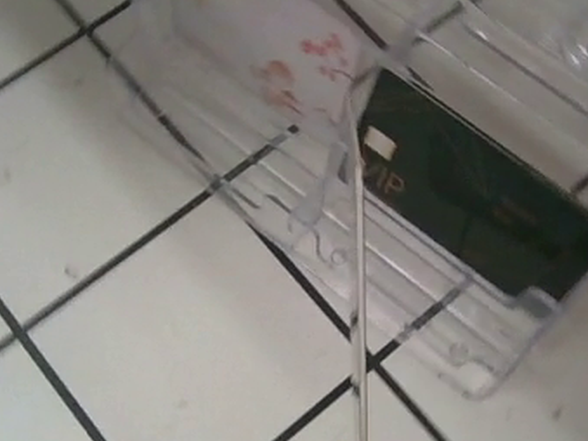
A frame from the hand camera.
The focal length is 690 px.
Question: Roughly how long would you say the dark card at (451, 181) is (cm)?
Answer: About 9.3 centimetres

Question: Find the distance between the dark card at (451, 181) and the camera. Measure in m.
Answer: About 0.235 metres

